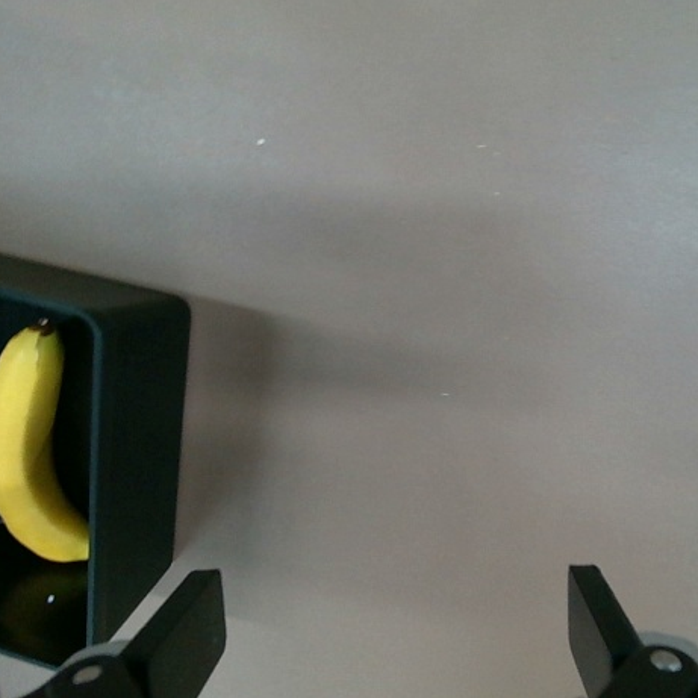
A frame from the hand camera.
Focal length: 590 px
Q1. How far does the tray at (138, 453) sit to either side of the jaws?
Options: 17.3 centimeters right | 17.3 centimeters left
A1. 17.3 centimeters left

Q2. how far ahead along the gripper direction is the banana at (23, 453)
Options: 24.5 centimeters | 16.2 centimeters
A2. 24.5 centimeters

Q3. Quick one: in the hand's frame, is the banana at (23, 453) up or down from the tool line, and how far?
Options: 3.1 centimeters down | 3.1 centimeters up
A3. 3.1 centimeters down

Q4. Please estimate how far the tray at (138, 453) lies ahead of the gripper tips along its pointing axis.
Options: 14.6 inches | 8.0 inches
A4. 8.0 inches

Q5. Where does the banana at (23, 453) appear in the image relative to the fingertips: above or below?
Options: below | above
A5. above

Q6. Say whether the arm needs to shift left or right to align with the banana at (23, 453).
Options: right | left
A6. left

